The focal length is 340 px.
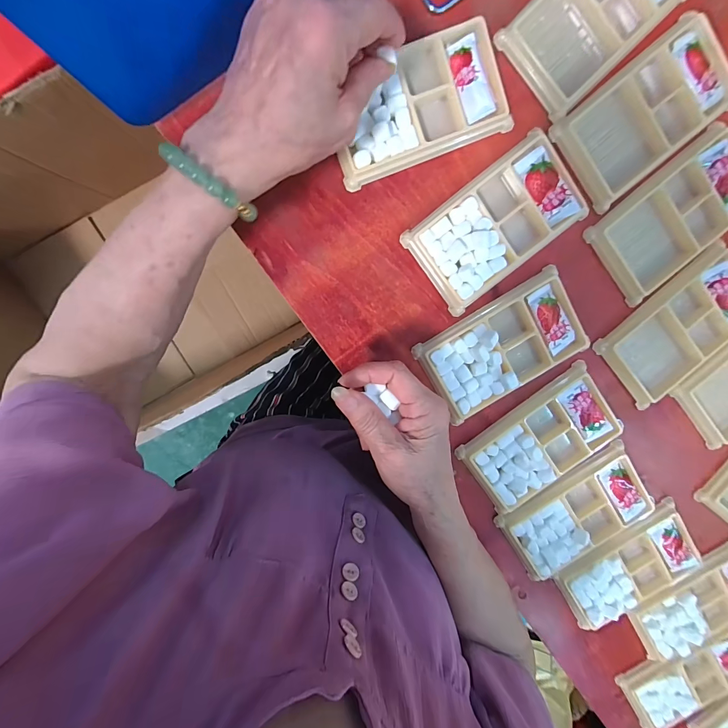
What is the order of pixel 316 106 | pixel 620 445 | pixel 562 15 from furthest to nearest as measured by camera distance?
pixel 620 445 → pixel 562 15 → pixel 316 106

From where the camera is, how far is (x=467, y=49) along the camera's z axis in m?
0.25

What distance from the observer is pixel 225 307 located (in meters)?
0.62

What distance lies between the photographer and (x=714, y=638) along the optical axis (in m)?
0.35

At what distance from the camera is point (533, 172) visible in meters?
0.27

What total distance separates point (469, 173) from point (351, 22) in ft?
0.46

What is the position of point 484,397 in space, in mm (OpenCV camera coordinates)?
(104, 29, 293)

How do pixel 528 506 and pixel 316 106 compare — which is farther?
pixel 528 506

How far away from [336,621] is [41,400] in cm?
22.3

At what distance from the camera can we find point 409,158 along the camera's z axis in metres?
0.26

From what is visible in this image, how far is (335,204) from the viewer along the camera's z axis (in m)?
0.27

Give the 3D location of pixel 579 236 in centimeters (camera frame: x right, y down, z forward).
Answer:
(18.1, -10.7, 28.5)

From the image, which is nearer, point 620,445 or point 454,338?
point 454,338

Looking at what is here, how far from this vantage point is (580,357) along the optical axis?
0.30 metres

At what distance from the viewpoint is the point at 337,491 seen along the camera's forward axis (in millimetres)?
300

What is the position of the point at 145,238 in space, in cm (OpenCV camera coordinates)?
(-13.0, -7.4, 20.1)

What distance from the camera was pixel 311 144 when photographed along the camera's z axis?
0.19 metres

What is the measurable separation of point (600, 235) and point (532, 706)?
37.1 centimetres

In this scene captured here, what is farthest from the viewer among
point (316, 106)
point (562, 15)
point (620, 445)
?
point (620, 445)

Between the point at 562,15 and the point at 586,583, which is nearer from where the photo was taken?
the point at 562,15

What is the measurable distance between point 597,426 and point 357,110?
0.31 meters

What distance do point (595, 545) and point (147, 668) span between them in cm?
36.1

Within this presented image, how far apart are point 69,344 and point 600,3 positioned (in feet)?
1.45
